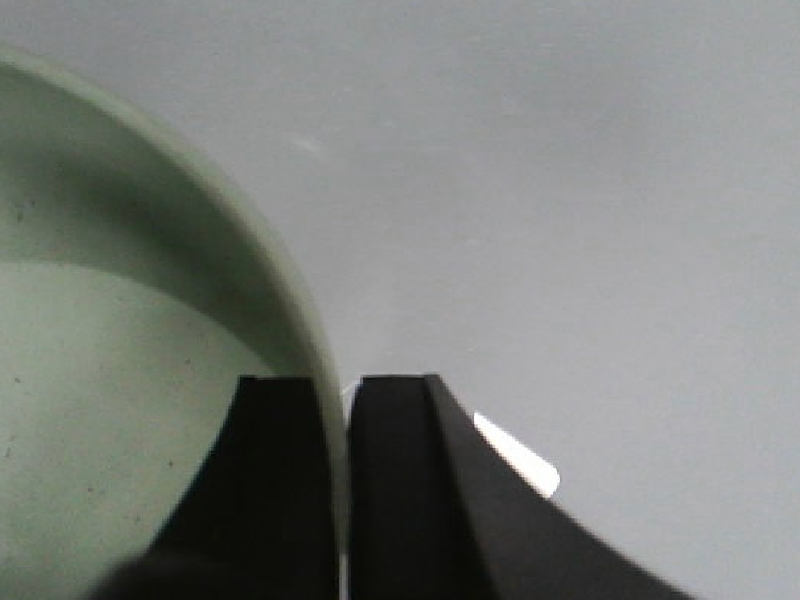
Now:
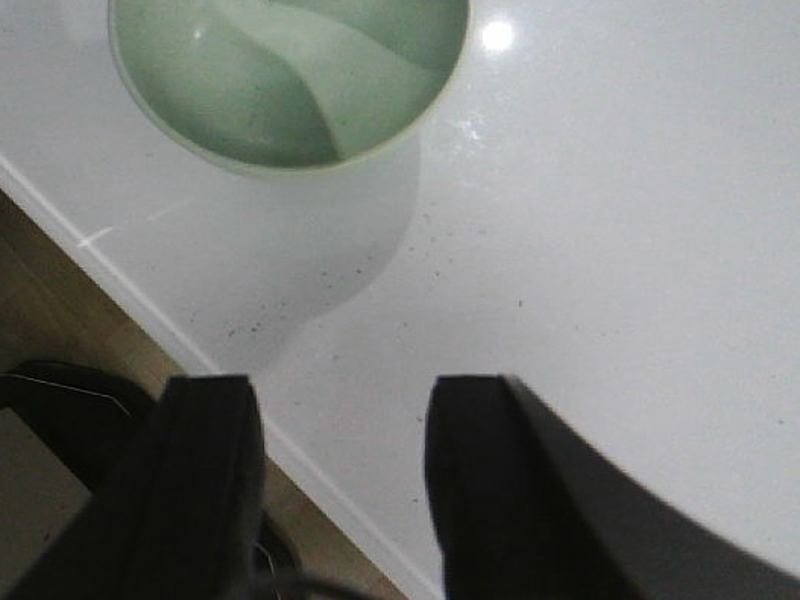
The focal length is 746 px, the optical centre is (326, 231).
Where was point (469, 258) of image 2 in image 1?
hidden
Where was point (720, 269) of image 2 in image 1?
[683, 487]
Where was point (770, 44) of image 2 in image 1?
[761, 95]
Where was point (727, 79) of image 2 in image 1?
[688, 175]
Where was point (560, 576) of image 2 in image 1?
on the gripper
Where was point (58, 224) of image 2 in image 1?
out of view
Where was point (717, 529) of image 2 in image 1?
out of view
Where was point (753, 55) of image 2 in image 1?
[732, 121]
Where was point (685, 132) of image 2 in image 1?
[622, 279]
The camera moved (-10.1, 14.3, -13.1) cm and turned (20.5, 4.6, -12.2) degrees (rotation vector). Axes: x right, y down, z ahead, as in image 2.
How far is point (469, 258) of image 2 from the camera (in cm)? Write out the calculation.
Match in image 1: hidden, so can't triangulate
Depth ~ 31.0 cm
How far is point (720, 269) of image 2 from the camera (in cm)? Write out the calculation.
Match in image 1: (683, 487)
Lens distortion: small
With the camera's turn undone = (683, 487) rotated by (-20.5, -4.6, 12.2) degrees = (582, 912)
Disparity in y = 912 - 269 = 643 px
Pixels from centre = 912 - 231 = 681 px
Depth = (focal length * move down - pixels from centre * move ahead) / disparity = (746 * 14.3 - 681 * (-13.1)) / 643 = (10667.8 - (-8921.1)) / 643 = 19588.9 / 643 = 30.5 cm
